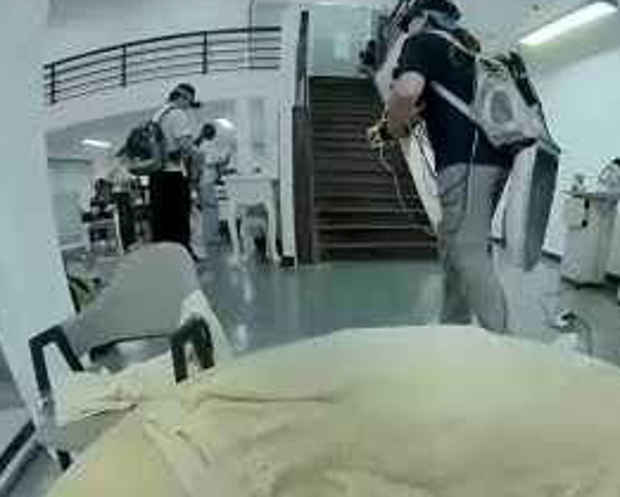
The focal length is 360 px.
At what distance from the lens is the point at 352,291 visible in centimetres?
256.3

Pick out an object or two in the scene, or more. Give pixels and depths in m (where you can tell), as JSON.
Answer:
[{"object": "chair", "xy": [124, 336], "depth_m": 1.113}, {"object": "pillar", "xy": [27, 136]}]

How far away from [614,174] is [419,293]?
1823mm

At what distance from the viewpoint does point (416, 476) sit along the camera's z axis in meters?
0.178

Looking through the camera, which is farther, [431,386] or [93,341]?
[93,341]

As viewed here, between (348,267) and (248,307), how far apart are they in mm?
1153

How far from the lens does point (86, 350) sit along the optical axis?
106.6 centimetres

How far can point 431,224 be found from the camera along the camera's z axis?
12.677 ft

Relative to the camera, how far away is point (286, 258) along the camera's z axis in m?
3.361

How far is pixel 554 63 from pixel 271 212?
137.74 inches

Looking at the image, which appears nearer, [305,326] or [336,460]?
[336,460]

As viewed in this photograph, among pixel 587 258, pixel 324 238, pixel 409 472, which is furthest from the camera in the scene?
pixel 324 238

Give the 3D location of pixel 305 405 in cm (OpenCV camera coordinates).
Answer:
(-0.8, 12.1, 27.0)

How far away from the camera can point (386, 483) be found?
175mm

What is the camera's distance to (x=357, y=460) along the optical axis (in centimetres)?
20.1

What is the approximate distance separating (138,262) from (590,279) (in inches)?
122.99

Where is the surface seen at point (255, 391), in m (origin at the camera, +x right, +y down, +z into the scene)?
(-0.051, 0.117, 0.296)

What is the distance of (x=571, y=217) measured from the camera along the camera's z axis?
2597 mm
